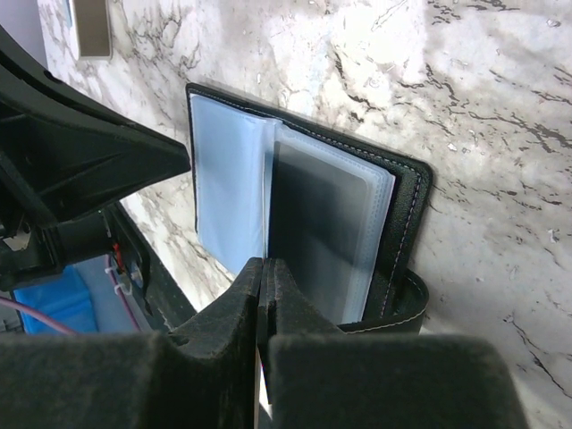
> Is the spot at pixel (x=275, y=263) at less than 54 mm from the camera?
no
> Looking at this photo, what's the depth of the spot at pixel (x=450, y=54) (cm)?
11.6 cm
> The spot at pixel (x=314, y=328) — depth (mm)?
80 mm
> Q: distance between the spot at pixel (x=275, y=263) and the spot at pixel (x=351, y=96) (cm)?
7.0 cm
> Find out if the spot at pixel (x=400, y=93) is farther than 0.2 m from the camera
no
